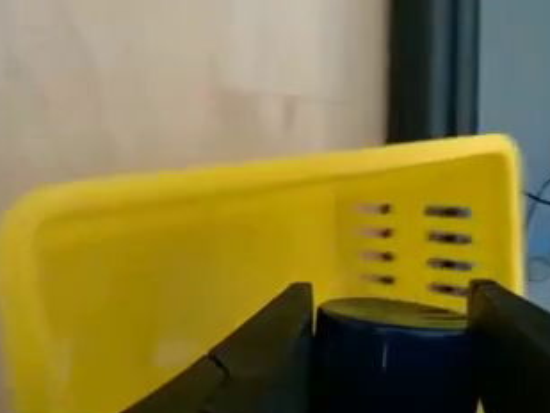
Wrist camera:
| dist the cap at (394, 349) to the yellow tray at (241, 246) | 0.08 m |
| farther target (the yellow tray at (241, 246), the cap at (394, 349)) | The yellow tray |
| Euclidean the dark grey little bottle at (394, 399)–the spot at pixel (32, 8) | 0.11 m |
| the spot at pixel (61, 283) range from camera | 0.13 m |
| Euclidean distance the spot at pixel (337, 73) to the spot at pixel (396, 392) | 0.12 m |
| closer to viewer the dark grey little bottle at (394, 399) vs the spot at pixel (518, 105) | The dark grey little bottle at (394, 399) |
| the spot at pixel (396, 392) depth value | 0.09 m |
